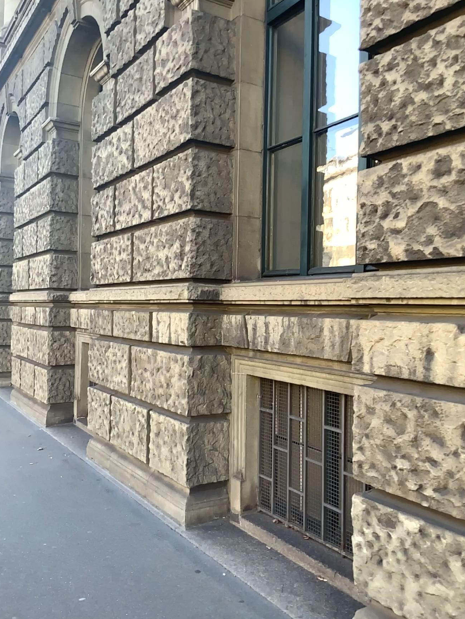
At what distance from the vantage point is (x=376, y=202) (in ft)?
8.38

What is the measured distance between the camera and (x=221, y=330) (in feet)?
13.6

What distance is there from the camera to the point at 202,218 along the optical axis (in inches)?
165

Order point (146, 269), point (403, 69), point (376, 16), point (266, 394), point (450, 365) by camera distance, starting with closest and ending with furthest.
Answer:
point (450, 365), point (403, 69), point (376, 16), point (266, 394), point (146, 269)

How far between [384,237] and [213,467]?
239 cm

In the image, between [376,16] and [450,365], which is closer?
[450,365]

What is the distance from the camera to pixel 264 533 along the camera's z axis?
3.86 meters

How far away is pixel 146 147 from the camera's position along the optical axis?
15.7 ft

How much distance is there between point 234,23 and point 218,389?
2.79m

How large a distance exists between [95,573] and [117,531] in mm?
617

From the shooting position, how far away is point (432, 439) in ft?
7.56

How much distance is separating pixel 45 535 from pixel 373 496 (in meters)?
2.43

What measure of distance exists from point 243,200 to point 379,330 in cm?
207

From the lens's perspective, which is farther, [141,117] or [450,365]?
[141,117]

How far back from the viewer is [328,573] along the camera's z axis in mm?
3298

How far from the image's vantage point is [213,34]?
4.21m

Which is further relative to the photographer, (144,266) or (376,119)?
(144,266)

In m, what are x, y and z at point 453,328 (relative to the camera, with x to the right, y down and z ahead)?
(0.89, 0.07, 2.27)

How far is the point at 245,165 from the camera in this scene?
4.34 metres

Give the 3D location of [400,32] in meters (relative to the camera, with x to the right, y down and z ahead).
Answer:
(0.74, -1.23, 2.47)

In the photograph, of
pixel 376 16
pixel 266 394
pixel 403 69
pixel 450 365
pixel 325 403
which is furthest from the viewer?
pixel 266 394

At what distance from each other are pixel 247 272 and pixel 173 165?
1.05 m

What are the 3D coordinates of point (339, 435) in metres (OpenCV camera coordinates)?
(0.66, 0.77, 3.50)
